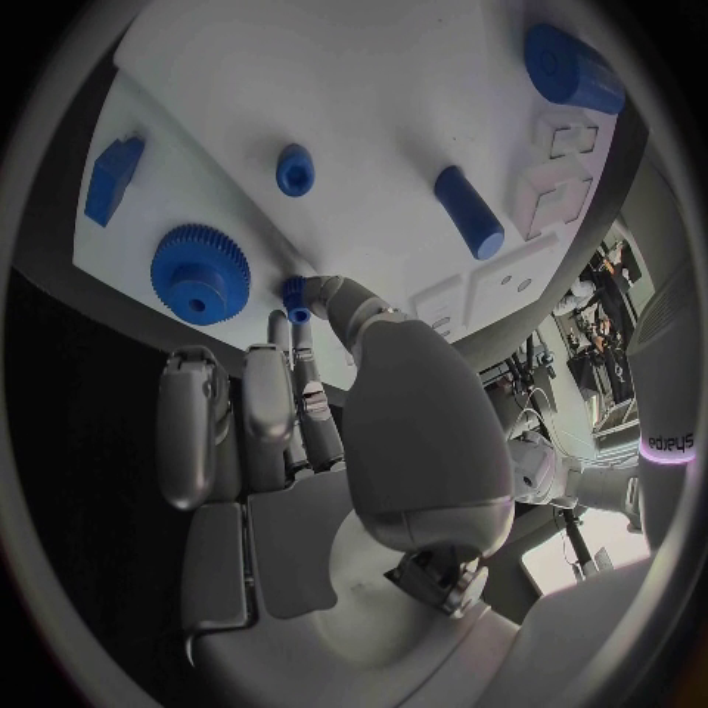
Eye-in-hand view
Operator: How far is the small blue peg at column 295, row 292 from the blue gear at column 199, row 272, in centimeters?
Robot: About 5.8 centimeters.
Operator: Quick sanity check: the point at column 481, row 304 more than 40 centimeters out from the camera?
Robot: Nope
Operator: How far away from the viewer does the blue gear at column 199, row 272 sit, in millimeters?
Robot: 79 millimeters, roughly.
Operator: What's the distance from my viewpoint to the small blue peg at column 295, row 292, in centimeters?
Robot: Maybe 12.0 centimeters.
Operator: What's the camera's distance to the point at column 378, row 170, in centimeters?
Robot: I'd estimate 7.0 centimeters.
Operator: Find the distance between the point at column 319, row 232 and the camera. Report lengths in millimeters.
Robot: The point at column 319, row 232 sits about 90 millimeters away.
